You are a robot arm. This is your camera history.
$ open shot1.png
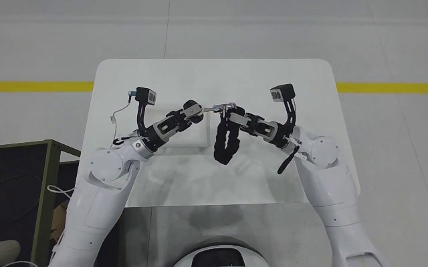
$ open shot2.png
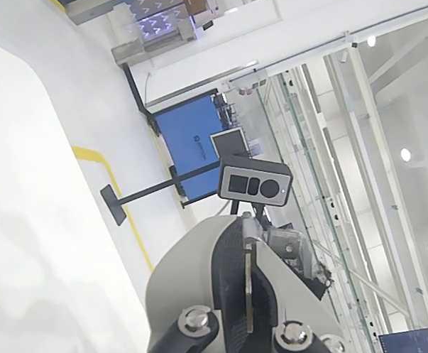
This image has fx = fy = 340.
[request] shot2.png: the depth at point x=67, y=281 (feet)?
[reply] I'd estimate 1.6 feet.
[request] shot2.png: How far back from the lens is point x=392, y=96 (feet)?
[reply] Close to 14.6 feet.
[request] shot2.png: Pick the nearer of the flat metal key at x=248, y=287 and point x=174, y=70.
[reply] The flat metal key at x=248, y=287 sits closer.
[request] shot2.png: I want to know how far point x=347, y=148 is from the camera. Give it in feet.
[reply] 16.9 feet.
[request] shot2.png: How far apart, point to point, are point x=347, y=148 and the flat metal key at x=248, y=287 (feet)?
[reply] About 17.9 feet.
